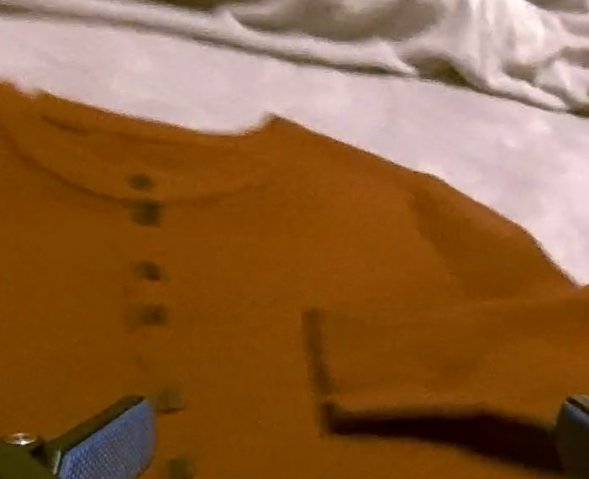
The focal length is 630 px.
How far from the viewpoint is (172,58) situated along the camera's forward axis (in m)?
0.454

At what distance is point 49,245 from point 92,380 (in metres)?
0.075

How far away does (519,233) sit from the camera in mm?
403

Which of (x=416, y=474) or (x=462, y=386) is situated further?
(x=462, y=386)

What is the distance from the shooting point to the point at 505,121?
581mm

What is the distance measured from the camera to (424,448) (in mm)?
256

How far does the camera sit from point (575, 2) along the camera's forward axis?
689mm

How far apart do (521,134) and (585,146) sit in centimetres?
9.6

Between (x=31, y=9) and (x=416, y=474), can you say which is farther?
(x=31, y=9)

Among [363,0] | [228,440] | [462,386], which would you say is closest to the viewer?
[228,440]

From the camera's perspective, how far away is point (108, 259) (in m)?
0.280

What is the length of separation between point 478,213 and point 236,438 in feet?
0.791

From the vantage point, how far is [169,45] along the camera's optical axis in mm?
467

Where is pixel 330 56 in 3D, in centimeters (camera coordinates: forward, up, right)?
(54.0, 16.1, 3.0)

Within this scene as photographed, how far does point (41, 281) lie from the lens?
0.256 metres

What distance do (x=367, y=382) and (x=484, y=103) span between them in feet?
1.338

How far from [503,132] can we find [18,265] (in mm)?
447

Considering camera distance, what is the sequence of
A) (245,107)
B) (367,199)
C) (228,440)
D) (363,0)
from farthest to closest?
(363,0) → (245,107) → (367,199) → (228,440)

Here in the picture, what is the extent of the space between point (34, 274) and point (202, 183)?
0.115 meters

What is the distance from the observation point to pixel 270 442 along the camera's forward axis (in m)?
0.237

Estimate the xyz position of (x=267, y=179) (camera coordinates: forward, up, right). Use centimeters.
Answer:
(36.7, 3.5, -1.6)

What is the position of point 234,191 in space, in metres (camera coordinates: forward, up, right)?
(0.348, 0.027, -0.034)
